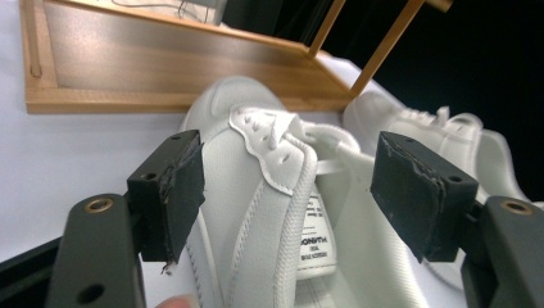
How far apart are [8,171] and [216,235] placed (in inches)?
5.51

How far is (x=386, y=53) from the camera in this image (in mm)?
456

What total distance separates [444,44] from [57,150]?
51.37 inches

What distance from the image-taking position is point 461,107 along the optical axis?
3.537 feet

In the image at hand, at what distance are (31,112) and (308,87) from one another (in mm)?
349

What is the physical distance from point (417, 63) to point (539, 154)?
537mm

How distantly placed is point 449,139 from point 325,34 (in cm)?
37.8

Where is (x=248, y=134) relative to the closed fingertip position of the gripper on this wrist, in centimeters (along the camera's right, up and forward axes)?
(-1.9, 0.7, 5.4)

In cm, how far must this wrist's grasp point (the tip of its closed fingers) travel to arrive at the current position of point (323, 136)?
7.3

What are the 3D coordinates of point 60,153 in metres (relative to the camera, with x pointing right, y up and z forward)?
(-0.146, 0.001, 0.191)

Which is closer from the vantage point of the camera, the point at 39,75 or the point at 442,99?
the point at 39,75

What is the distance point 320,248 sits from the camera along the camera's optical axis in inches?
5.85

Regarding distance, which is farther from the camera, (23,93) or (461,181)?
(23,93)

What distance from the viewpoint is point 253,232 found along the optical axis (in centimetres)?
11.4

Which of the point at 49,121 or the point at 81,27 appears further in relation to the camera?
the point at 81,27

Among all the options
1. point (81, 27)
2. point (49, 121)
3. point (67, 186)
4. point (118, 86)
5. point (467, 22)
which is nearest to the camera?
point (67, 186)

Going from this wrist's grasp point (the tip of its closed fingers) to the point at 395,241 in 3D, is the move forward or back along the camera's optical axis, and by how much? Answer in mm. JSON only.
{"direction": "forward", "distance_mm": 26}

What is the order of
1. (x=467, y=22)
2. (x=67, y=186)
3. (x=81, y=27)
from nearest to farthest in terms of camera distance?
(x=67, y=186) → (x=81, y=27) → (x=467, y=22)

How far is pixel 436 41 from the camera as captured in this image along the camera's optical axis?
1114 millimetres

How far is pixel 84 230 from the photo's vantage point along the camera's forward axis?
61 mm

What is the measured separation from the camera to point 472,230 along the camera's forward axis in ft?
0.223

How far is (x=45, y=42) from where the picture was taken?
258 millimetres

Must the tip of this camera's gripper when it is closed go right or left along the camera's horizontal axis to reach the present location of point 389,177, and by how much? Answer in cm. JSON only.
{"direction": "right", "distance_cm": 3.6}

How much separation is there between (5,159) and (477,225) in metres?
0.242

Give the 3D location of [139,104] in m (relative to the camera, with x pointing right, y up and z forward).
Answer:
(-0.119, 0.044, 0.248)

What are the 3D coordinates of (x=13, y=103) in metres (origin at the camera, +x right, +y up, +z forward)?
(-0.192, 0.038, 0.205)

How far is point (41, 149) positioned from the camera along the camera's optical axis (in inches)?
7.38
